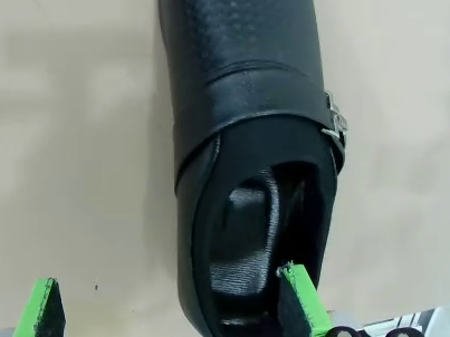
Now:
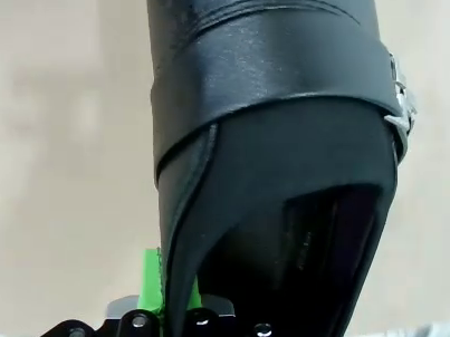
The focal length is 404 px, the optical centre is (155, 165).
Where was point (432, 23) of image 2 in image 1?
out of view
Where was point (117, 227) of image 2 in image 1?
[46, 190]
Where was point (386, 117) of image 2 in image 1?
on the gripper
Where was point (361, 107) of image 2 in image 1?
on the gripper
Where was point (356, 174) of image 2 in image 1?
on the gripper
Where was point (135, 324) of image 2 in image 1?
on the gripper
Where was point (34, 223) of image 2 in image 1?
out of view
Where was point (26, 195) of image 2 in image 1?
out of view
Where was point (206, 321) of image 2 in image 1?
on the gripper
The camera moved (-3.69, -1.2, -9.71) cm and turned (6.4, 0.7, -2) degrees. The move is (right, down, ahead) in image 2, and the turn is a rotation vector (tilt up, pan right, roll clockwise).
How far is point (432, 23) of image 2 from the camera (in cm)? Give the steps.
Same point in image 1: out of view, so can't triangulate
Depth by eye ≈ 32.9 cm
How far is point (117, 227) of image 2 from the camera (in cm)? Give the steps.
Same point in image 1: (46, 190)
Lens distortion: small
Without the rotation = (46, 190) rotated by (-6.4, -0.7, 2) degrees = (38, 232)
Disparity in x = 38 - 117 = -79 px
Pixels from centre = 38 - 155 = -117 px
Depth = (focal length × move right - pixels from centre × move ahead) / disparity = (404 × (-3.69) - (-117) × (-9.71)) / (-79) = (-1490.76 - 1136.07) / (-79) = -2626.83 / (-79) = 33.3 cm
